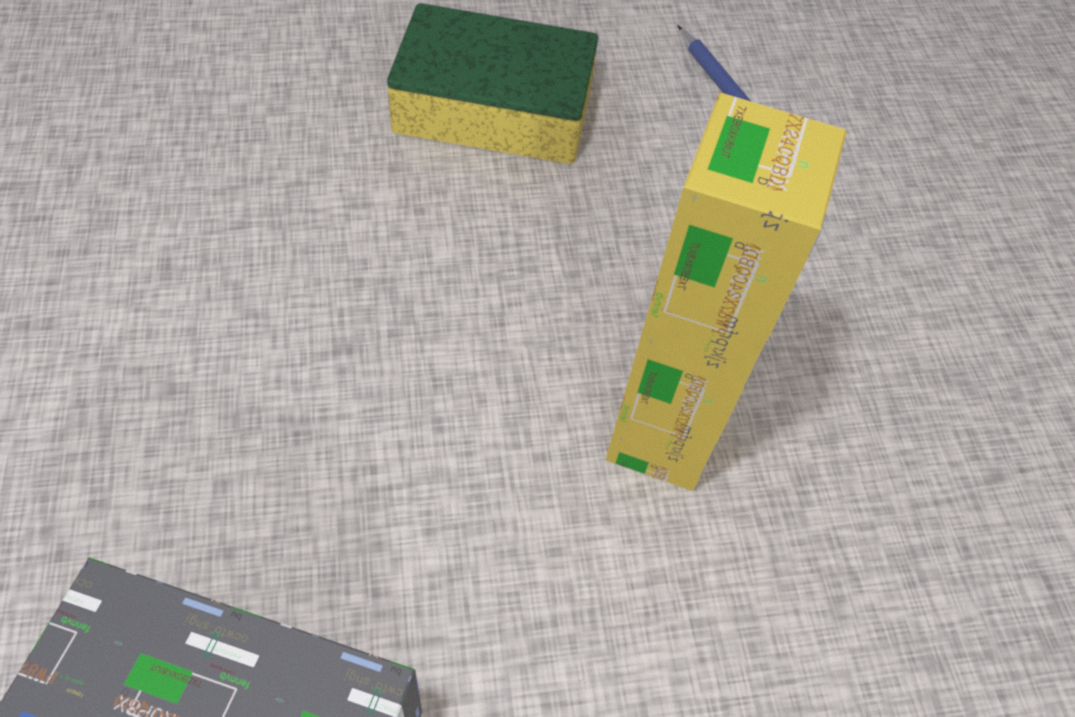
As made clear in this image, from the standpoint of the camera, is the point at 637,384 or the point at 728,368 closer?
the point at 728,368

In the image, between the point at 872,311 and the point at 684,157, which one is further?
the point at 684,157

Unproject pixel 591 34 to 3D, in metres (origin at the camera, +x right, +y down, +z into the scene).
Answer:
(0.032, -0.193, 0.559)

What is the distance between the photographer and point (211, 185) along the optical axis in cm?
52.9

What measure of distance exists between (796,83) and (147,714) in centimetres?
51.5

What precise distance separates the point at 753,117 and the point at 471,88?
0.253 meters

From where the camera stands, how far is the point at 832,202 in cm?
55.5

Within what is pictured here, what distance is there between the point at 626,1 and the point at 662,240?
0.212 metres

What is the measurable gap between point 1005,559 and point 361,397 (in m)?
0.316

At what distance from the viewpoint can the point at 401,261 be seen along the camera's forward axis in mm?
510

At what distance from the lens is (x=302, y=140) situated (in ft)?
1.814

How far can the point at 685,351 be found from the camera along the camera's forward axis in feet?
1.179

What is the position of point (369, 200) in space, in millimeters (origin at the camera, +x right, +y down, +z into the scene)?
(-95, -90, 532)

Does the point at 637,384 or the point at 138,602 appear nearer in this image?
the point at 138,602

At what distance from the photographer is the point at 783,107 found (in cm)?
59.6

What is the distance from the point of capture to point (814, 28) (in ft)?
2.104

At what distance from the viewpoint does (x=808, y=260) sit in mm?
529
